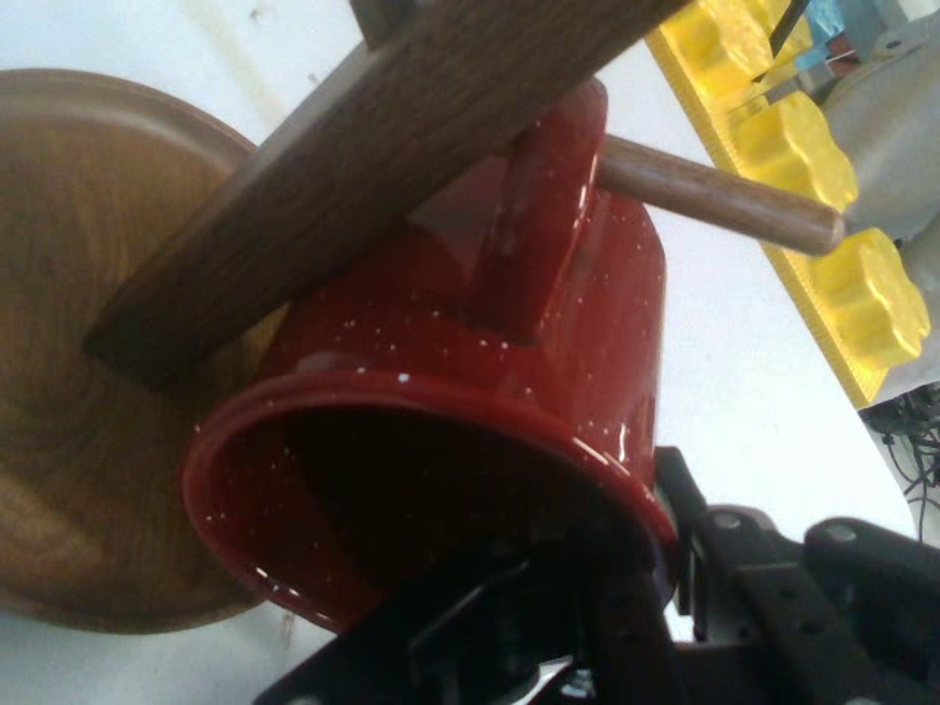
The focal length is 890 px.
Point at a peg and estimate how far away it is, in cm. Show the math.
Pixel: (721, 200)
Opposite edges: (600, 160), (843, 238)
Size in the image = √((843 - 600)² + (238 - 160)²) = 255 px
Actual size ≈ 4.5 cm
Depth = focal length · actual size / size in the image = 890 · 4.5 / 255 = 15.7 cm
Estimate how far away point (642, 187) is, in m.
0.16
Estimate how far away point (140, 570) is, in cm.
21.0
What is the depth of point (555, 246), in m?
0.14
